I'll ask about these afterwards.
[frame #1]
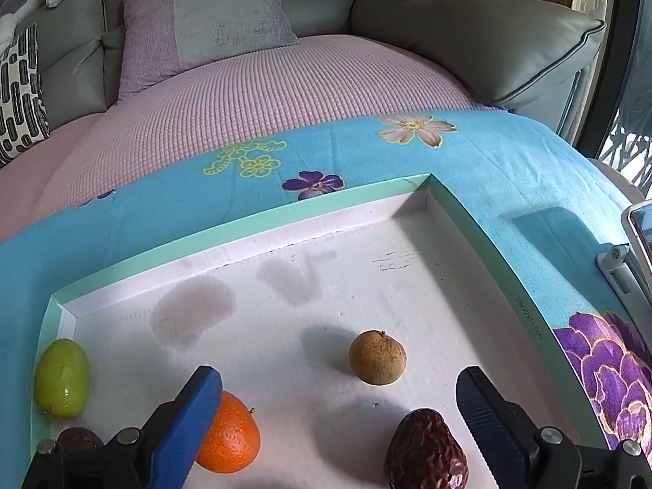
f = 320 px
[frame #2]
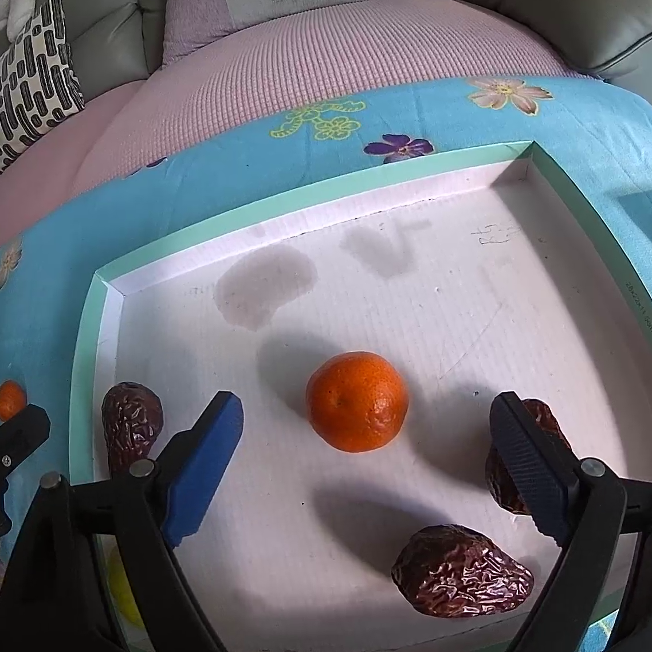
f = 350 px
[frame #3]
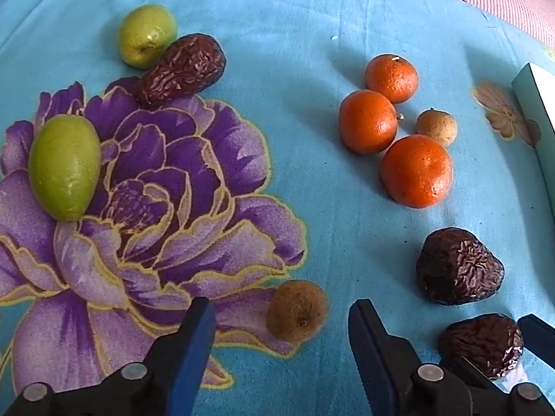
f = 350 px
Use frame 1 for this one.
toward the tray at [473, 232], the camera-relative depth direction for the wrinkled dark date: farther
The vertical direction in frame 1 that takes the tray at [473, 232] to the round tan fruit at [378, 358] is down.
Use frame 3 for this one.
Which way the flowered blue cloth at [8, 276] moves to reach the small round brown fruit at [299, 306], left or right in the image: right.
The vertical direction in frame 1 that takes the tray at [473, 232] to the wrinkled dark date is down.
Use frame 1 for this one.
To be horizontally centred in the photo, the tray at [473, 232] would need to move left.
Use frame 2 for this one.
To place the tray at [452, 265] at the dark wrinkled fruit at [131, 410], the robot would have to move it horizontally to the left in the image.
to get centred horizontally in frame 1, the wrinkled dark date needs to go left.
